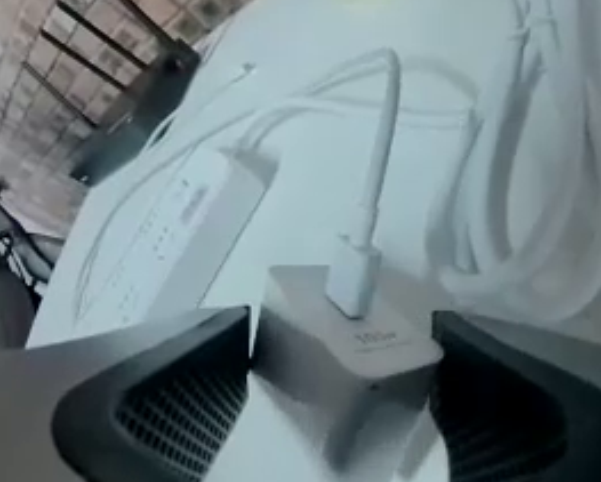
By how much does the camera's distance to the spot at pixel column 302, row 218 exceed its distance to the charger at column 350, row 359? 9.5 centimeters
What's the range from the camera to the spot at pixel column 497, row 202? 10.4 centimeters
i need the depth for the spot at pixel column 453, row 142 12.7 centimeters
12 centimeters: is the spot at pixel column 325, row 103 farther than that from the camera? Yes
